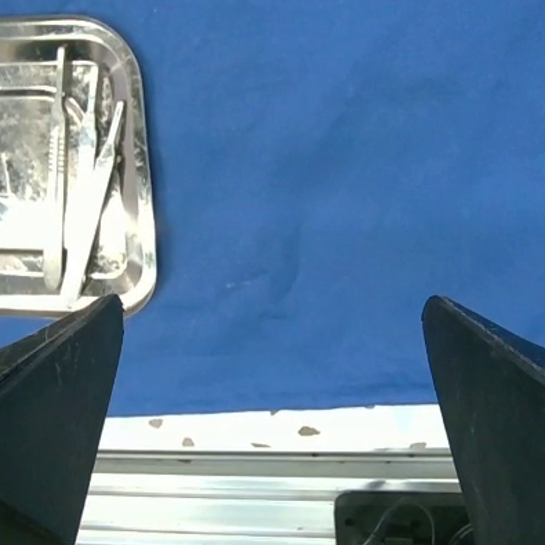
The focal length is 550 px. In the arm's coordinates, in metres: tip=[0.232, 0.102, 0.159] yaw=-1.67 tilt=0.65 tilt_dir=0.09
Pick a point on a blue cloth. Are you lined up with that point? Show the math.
Blue cloth: at (396, 90)
Going straight down, the gripper lands at: (314, 213)
Error right in the picture ≈ 0.040 m
Error up in the picture ≈ 0.063 m
Picture right, in the arm's axes = (cos(yaw), sin(yaw)) = (cos(-1.67), sin(-1.67)) = (-0.099, -0.995)
Picture up, in the arm's axes = (-sin(yaw), cos(yaw)) = (0.995, -0.099)
Move = error right × picture right + error up × picture up = 0.040 × (-0.099, -0.995) + 0.063 × (0.995, -0.099) = (0.059, -0.046) m
Target = tip + move = (0.232, 0.102) + (0.059, -0.046) = (0.291, 0.056) m
Length of the move = √(0.059² + (-0.046)²) = 0.075 m
Lined up (within 0.02 m)? 0.075 ≥ 0.02, so no
